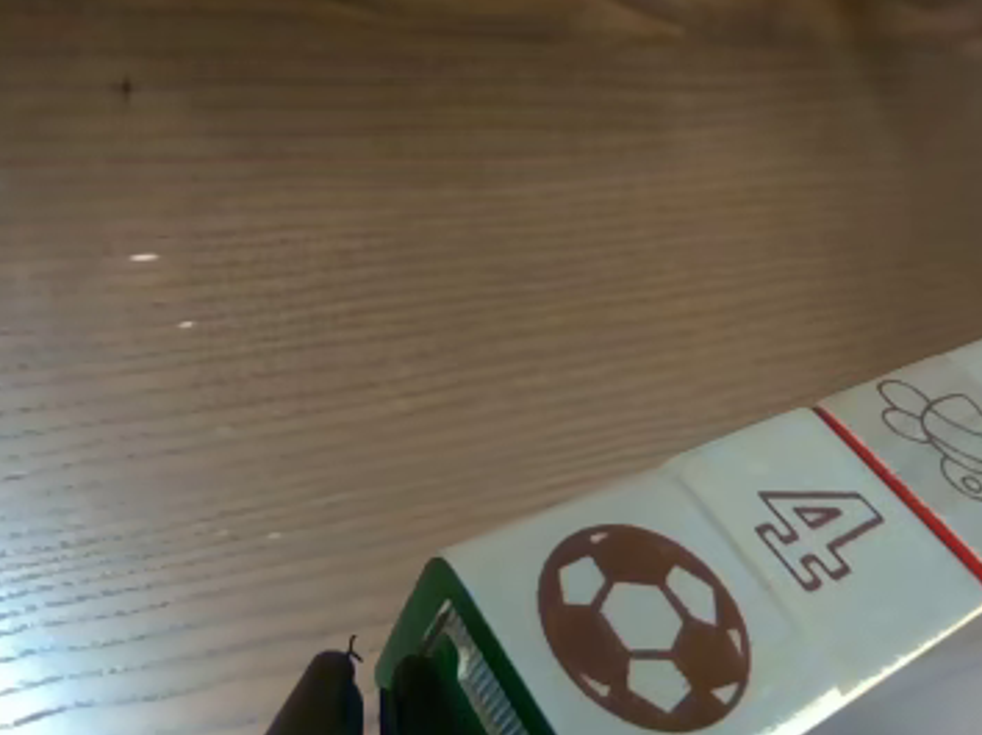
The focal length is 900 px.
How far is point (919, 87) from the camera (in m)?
0.319
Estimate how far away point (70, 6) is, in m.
0.179
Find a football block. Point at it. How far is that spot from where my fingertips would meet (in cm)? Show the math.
Where the fingertips would meet: pixel (368, 699), depth ≈ 9.5 cm
Football block: pixel (686, 611), depth ≈ 8.6 cm
Ahead = object depth - fingertip depth = 8.6 - 9.5 = -0.9 cm
Right of the fingertips ≈ 3.1 cm
Down from the fingertips ≈ -1.2 cm
Straight-line distance = sqrt(ahead^2 + right^2 + down^2) = sqrt((-0.9)^2 + 3.1^2 + (-1.2)^2) = 3.4 cm
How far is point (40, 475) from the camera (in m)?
0.195
